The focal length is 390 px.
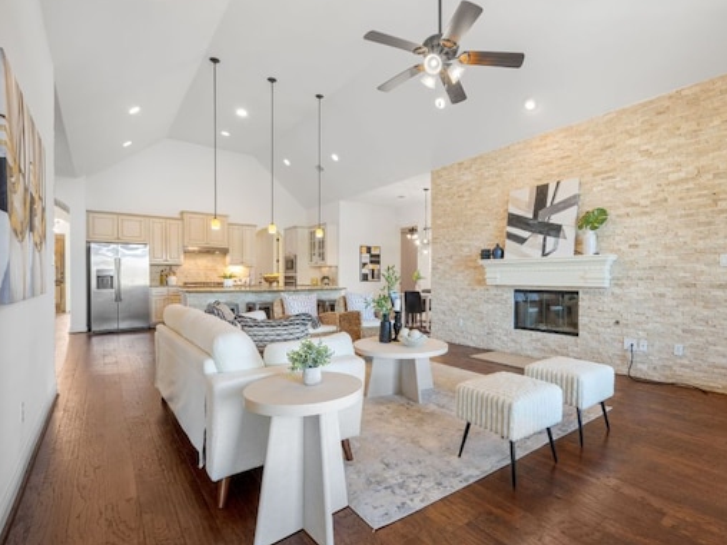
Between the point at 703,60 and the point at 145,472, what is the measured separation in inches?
222

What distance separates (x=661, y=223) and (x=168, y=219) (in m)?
8.85

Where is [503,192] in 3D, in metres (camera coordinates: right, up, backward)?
(2.06, 1.17, -5.65)

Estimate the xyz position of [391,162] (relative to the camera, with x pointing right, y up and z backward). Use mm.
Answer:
(540, 2003, -7228)

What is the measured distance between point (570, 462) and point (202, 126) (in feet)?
27.9

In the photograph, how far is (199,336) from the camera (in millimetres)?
2560

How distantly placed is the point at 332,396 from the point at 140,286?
25.9ft

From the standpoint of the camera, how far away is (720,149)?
141 inches

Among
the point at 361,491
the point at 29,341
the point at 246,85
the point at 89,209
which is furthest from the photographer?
the point at 89,209

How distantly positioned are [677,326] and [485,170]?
10.7 ft

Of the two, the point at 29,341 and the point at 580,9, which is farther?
the point at 580,9

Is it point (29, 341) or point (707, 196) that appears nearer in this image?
point (29, 341)

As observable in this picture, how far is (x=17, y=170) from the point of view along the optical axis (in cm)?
218

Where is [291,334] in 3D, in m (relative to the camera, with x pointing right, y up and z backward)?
(-0.51, -0.45, -2.87)

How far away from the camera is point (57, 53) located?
360 centimetres

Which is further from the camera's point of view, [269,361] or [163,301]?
[163,301]

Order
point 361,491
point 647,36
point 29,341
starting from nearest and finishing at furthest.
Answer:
point 361,491, point 29,341, point 647,36

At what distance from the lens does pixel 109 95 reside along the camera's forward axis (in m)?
4.63

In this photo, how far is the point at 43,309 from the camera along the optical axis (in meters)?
3.44

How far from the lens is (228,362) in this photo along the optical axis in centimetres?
227

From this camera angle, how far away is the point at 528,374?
293 centimetres

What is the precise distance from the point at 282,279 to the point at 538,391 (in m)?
8.93

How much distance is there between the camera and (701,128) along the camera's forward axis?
369 centimetres
